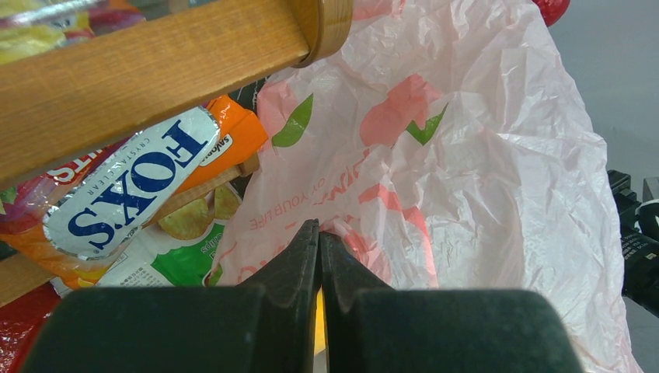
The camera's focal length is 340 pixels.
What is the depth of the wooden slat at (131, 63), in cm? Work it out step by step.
Physical span ≈ 2.0 cm
Edges: (118, 32), (156, 122)
Apparent span = √((156 − 118)² + (122 − 32)²) = 98 px
Distance from the camera = focal length × physical span / apparent span = 340 × 2.0 / 98 = 6.9 cm
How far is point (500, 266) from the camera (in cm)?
16.2
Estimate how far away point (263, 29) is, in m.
0.09
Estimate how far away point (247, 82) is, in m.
0.09
